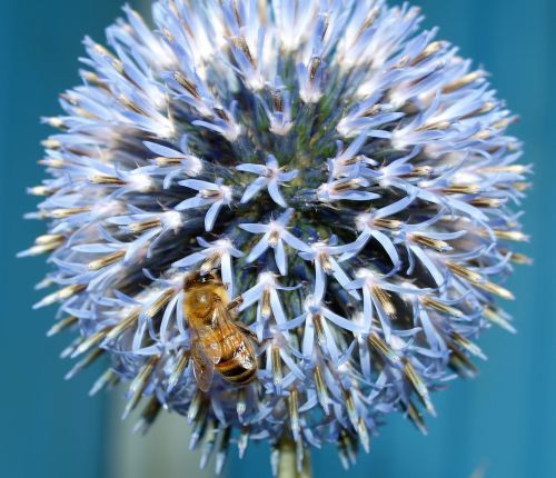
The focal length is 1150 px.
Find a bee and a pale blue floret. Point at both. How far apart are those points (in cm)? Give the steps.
Bee: at (217, 332), depth ≈ 12.5 cm
Pale blue floret: at (267, 180), depth ≈ 12.4 cm
Offset across the image ≈ 1.7 cm
Depth offset = 12.5 - 12.4 = 0.1 cm
Distance = √(offset across the image² + depth offset²) = √(1.7² + 0.1²) = 1.7 cm
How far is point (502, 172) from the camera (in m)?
0.138
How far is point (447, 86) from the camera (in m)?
0.140
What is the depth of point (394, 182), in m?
0.126
